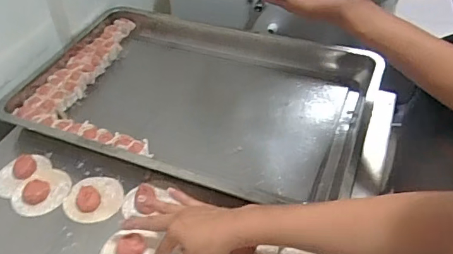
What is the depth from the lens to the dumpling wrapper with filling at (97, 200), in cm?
65.7
